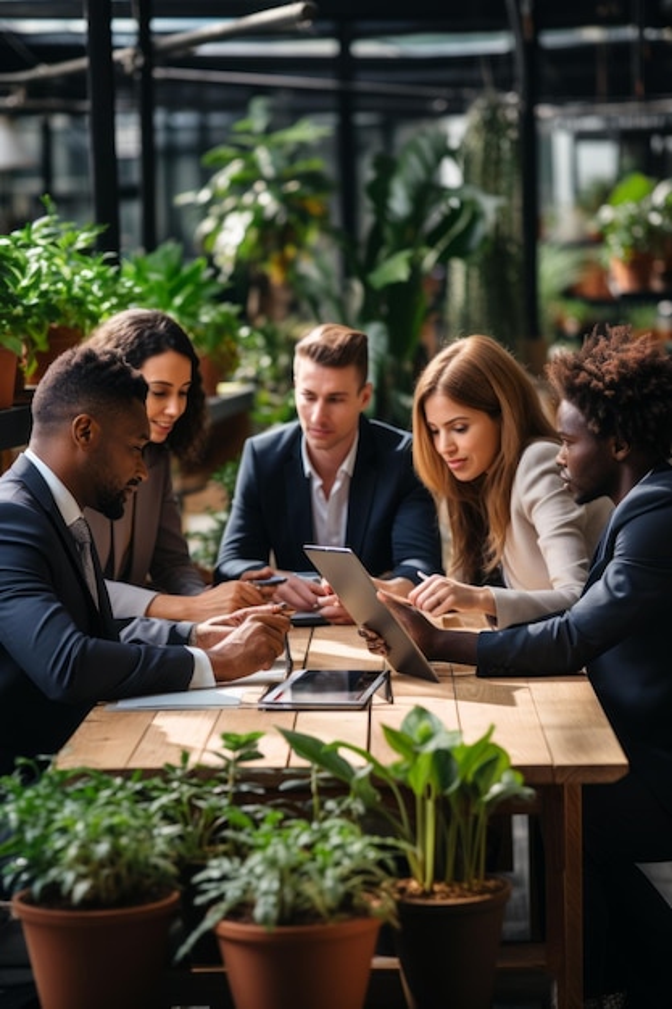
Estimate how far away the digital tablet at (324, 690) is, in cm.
296.7
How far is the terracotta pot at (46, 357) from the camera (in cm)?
410.5
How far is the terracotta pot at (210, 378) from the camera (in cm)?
603.9
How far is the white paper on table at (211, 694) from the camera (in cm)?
291.6
